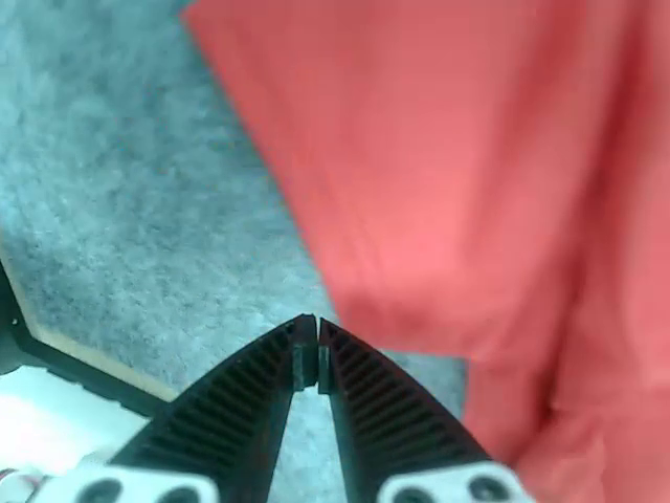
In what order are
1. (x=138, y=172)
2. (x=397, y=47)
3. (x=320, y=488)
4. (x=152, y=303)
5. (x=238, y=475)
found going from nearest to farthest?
(x=238, y=475)
(x=397, y=47)
(x=138, y=172)
(x=152, y=303)
(x=320, y=488)

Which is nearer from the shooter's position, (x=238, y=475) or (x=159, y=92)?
(x=238, y=475)

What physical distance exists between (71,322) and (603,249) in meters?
0.176

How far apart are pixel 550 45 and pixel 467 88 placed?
0.020 metres

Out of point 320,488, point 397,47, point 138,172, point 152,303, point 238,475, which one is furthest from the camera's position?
point 320,488

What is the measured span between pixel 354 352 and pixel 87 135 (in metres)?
0.094

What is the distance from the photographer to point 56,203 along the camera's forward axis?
144 millimetres

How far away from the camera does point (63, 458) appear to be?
18.1cm

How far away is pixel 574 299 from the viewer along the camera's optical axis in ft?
0.473

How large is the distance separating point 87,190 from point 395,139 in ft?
0.300

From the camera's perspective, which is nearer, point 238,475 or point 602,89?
point 238,475

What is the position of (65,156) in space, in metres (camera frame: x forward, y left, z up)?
(0.135, 0.080, 0.027)

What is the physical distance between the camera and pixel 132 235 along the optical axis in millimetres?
147

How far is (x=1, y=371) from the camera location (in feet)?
0.570

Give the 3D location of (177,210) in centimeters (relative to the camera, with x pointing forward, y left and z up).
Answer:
(14.1, 5.0, 1.3)

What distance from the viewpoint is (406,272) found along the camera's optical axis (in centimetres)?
14.4

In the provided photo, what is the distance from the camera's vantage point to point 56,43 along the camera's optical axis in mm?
119

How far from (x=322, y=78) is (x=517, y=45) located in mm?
47

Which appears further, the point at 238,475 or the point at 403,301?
the point at 403,301

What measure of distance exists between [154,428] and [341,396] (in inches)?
1.45

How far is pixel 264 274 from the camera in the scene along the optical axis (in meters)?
0.150

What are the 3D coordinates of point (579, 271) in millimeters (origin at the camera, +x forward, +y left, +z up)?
(140, -69, -6)

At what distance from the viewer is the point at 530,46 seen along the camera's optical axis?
0.111 m
